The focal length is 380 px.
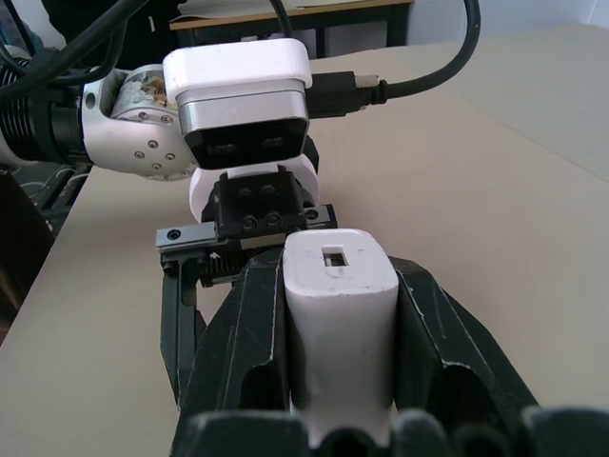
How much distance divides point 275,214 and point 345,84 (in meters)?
0.06

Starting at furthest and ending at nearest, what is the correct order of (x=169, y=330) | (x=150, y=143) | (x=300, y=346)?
(x=150, y=143)
(x=169, y=330)
(x=300, y=346)

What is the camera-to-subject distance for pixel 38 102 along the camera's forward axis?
0.685ft

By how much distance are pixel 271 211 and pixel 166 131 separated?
9.7 cm

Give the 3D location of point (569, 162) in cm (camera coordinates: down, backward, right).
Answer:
(-5.6, -32.2, 23.5)

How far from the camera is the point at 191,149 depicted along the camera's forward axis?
0.13 m

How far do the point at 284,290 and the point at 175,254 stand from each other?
0.303 feet

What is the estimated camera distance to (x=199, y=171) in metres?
0.19

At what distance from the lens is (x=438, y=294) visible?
0.232ft

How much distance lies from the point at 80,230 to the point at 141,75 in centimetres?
13.6

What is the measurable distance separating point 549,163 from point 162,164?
31.4 centimetres

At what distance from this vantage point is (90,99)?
215mm

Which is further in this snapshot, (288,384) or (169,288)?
(169,288)

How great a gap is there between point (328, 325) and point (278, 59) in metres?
0.08

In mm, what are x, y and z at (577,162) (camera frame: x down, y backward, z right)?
(-56, -321, 241)

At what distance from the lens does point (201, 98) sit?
0.11m

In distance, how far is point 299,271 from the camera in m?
0.07

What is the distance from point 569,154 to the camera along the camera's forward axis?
0.33m

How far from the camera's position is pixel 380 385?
7.4cm

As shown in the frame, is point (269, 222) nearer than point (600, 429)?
No

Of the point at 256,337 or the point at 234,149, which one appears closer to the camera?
the point at 256,337

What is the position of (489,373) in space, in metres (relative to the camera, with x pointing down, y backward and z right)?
(0.023, -0.059, 0.030)

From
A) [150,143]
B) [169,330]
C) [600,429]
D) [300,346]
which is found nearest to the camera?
[600,429]
